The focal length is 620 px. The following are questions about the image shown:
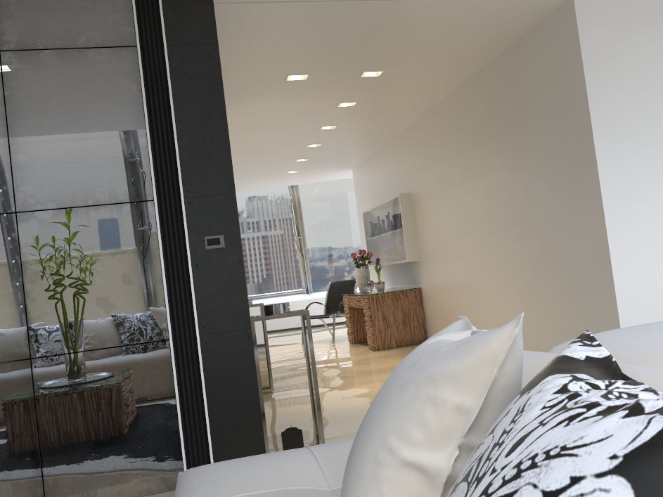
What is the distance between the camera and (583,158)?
4.71 meters

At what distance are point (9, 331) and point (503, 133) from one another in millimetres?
4446

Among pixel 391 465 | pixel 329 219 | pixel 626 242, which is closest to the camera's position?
pixel 391 465

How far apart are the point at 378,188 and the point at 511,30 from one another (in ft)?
15.5

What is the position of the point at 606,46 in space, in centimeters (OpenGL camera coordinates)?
(206, 151, -465)

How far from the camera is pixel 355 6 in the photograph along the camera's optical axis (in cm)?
436

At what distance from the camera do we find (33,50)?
340 centimetres

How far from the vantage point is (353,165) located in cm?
1077

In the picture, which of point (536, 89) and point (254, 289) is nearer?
point (536, 89)

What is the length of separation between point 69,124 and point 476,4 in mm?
2963

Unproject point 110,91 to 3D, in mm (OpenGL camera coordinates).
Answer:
(-1224, 873, -3469)

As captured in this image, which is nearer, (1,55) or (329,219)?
(1,55)

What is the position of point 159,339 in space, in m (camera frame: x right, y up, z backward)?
(-0.94, -0.50, -3.43)

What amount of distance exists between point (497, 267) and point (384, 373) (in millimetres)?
1564

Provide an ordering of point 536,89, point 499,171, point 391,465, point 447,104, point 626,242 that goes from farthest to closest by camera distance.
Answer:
point 447,104 → point 499,171 → point 536,89 → point 626,242 → point 391,465

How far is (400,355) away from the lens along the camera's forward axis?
24.7 ft

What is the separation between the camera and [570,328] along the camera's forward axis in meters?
5.12

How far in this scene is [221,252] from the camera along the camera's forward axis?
3537mm

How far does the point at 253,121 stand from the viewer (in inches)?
280

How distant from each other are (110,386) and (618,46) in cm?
425

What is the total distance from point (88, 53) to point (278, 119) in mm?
3747

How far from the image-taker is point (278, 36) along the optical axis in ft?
15.5
